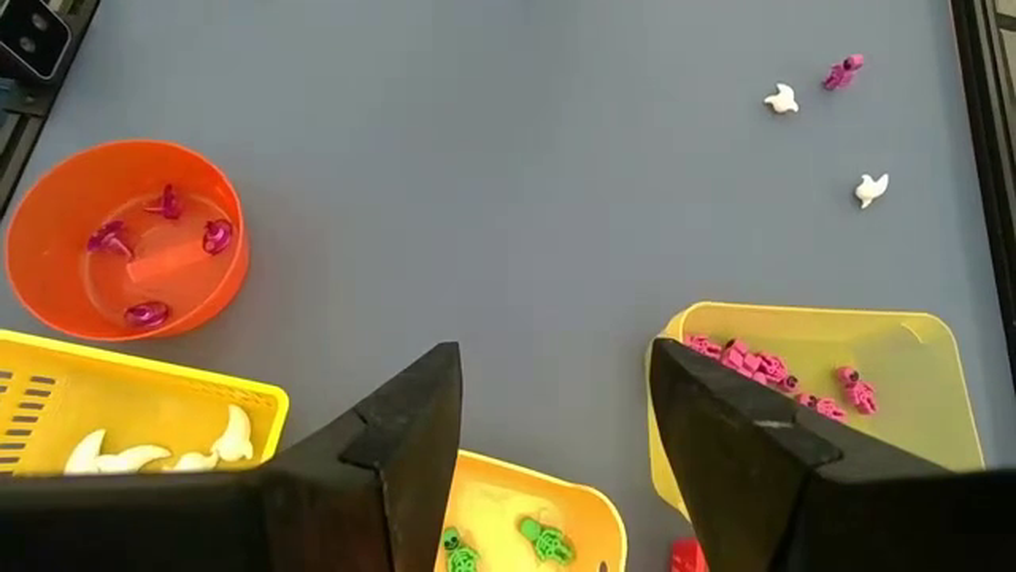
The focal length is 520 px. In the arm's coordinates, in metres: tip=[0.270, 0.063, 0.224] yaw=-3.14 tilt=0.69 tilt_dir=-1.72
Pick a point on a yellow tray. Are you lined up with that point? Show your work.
Yellow tray: at (502, 493)
Spot straight below the gripper: (478, 429)
Gap right in the image ≈ 0.016 m
Gap up in the image ≈ -0.038 m
Image right, in the arm's axes = (cos(yaw), sin(yaw)) = (cos(-3.14), sin(-3.14)) = (-1.000, -0.002)
Image up, in the arm's axes = (-sin(yaw), cos(yaw)) = (0.002, -1.000)
Move = gap right * image right + gap up * image up = 0.016 * (-1.000, -0.002) + (-0.038) * (0.002, -1.000) = (-0.016, 0.038) m
Goal = tip + move = (0.270, 0.063) + (-0.016, 0.038) = (0.254, 0.101) m
Length of the move = sqrt((-0.016)^2 + 0.038^2) = 0.041 m
Lined up (within 0.02 m)? 0.041 >= 0.02, so no
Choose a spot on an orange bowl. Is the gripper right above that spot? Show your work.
Orange bowl: at (80, 286)
Spot straight below the gripper: (478, 429)
Gap right in the image ≈ -0.241 m
Gap up in the image ≈ 0.077 m
Image right, in the arm's axes = (cos(yaw), sin(yaw)) = (cos(-3.14), sin(-3.14)) = (-1.000, -0.002)
Image up, in the arm's axes = (-sin(yaw), cos(yaw)) = (0.002, -1.000)
Move = gap right * image right + gap up * image up = -0.241 * (-1.000, -0.002) + 0.077 * (0.002, -1.000) = (0.241, -0.077) m
Goal = tip + move = (0.270, 0.063) + (0.241, -0.077) = (0.511, -0.014) m
Length of the move = sqrt(0.241^2 + (-0.077)^2) = 0.253 m
Lined up (within 0.02 m)? 0.253 >= 0.02, so no
